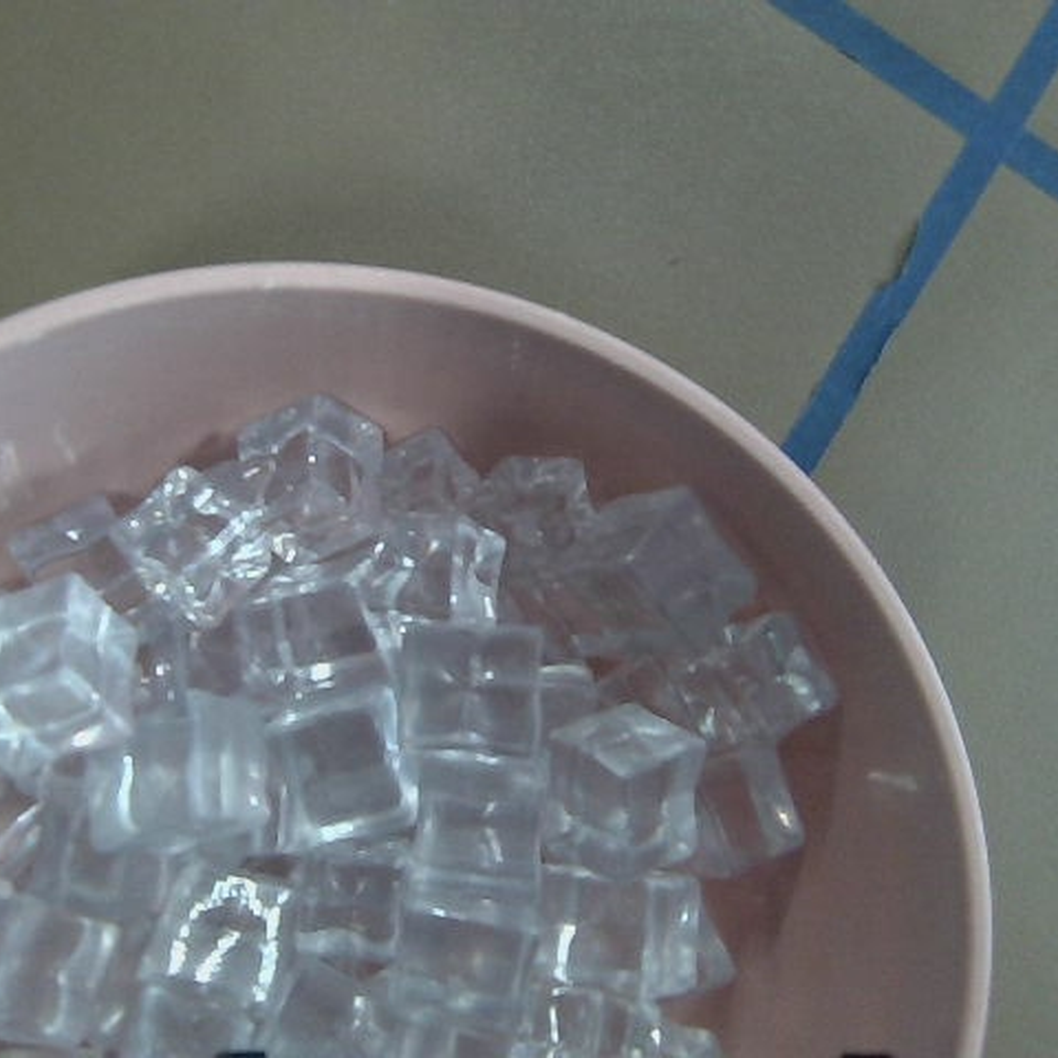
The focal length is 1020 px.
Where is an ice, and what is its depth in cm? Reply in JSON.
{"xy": [627, 765], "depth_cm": 18.0}
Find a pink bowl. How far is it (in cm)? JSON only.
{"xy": [84, 395], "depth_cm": 16.0}
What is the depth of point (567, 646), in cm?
18.6
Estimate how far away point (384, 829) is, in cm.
17.8
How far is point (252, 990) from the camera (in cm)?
18.0
